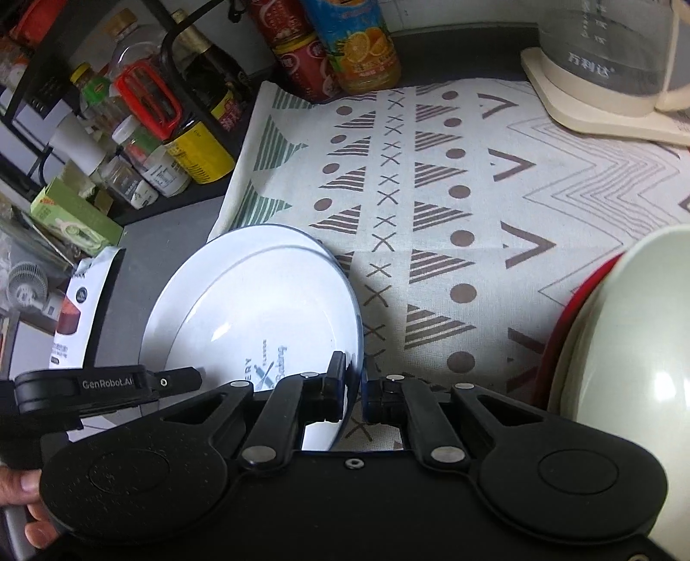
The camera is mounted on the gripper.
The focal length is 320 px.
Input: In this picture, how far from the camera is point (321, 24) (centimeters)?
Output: 25.5
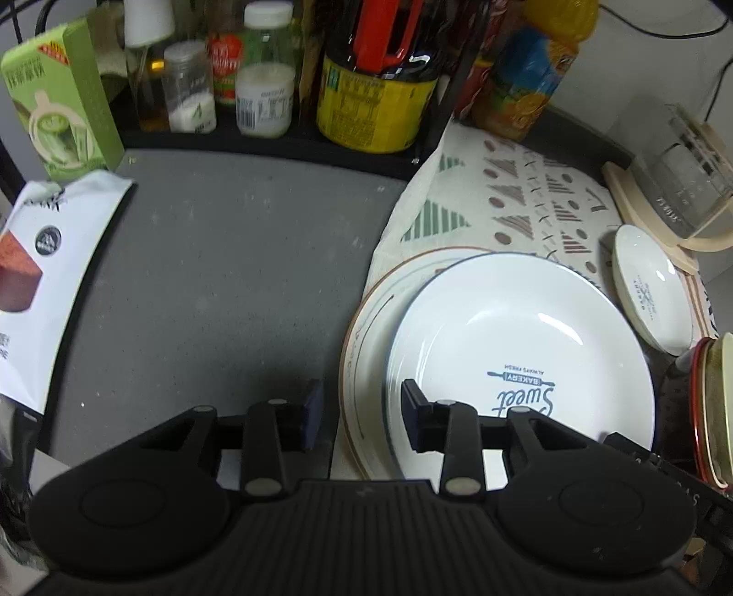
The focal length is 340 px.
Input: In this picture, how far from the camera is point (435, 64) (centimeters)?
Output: 21.1
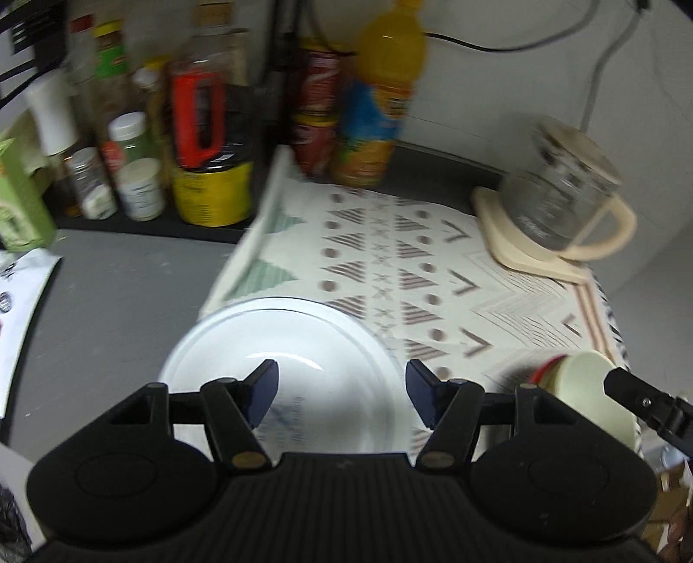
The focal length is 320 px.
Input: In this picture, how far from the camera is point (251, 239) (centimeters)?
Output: 31.6
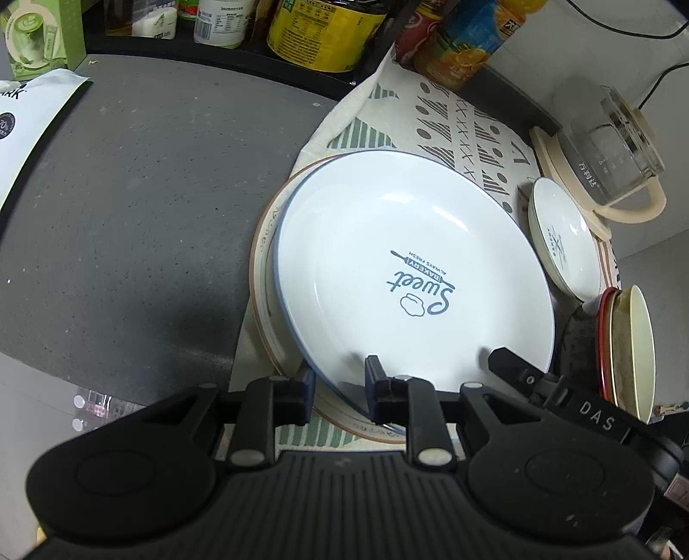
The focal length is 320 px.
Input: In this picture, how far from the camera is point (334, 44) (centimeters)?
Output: 21.9
